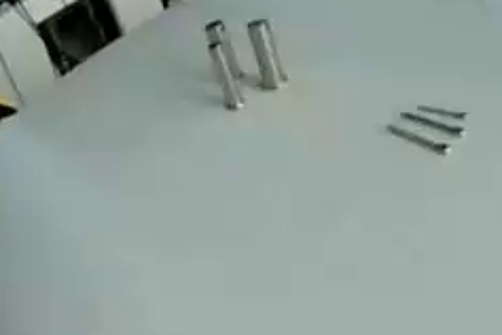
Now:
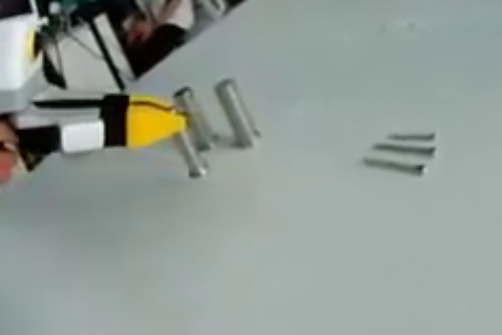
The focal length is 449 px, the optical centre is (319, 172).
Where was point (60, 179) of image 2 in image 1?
[88, 90]
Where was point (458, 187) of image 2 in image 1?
[478, 175]
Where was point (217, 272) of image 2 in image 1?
[220, 216]
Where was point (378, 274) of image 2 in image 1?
[378, 249]
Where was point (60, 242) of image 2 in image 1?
[74, 159]
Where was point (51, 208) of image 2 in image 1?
[72, 123]
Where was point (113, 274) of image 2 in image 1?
[119, 200]
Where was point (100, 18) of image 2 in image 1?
out of view
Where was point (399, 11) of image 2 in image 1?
out of view
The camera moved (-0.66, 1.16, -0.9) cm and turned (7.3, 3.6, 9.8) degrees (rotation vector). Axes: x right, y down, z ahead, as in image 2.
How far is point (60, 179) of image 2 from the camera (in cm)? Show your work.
Same point in image 1: (88, 90)
Lens distortion: too large to triangulate
Depth by eye ≈ 51.6 cm
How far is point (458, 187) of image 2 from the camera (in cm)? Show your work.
Same point in image 1: (478, 175)
Lens distortion: too large to triangulate
Depth by eye ≈ 29.4 cm
